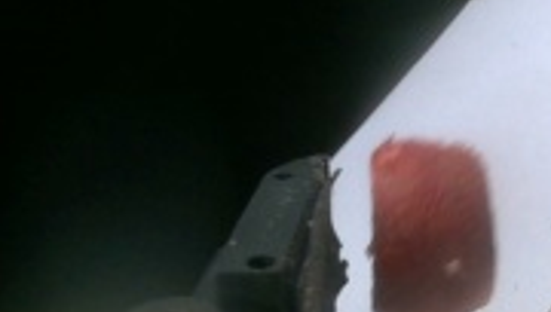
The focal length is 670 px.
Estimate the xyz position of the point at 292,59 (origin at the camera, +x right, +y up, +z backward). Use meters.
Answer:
(0.035, 0.173, -1.213)

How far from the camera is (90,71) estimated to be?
1138 mm

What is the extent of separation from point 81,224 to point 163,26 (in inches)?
13.80

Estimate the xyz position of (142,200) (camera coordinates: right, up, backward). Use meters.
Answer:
(-0.211, -0.073, -1.150)

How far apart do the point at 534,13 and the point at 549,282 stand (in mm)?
275

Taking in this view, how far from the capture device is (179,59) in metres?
1.169

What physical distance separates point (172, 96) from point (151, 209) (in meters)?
0.192

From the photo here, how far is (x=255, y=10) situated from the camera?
1198mm

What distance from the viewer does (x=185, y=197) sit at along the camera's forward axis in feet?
3.828

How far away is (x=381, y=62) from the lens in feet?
4.096

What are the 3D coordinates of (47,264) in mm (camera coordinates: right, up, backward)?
(-346, -170, -1113)

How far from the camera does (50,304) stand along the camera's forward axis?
3.659ft

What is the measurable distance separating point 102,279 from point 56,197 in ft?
0.490

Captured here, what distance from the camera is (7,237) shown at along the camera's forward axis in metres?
1.101

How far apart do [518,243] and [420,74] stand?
0.273m

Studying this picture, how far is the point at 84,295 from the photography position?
1126mm

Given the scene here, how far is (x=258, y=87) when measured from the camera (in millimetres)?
1200

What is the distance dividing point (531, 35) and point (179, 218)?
0.807 m
